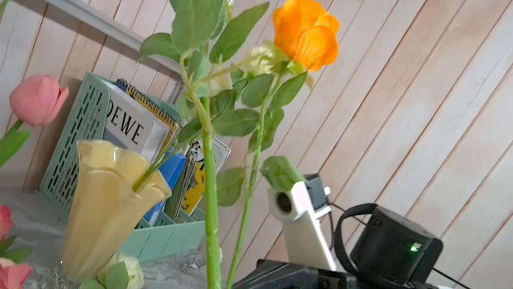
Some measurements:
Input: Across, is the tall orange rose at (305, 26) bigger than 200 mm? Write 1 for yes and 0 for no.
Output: 0
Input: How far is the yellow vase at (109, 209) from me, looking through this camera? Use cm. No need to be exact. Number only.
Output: 45
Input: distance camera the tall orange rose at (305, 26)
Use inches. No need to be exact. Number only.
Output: 11
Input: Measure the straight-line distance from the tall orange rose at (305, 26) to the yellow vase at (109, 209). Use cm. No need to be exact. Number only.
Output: 32
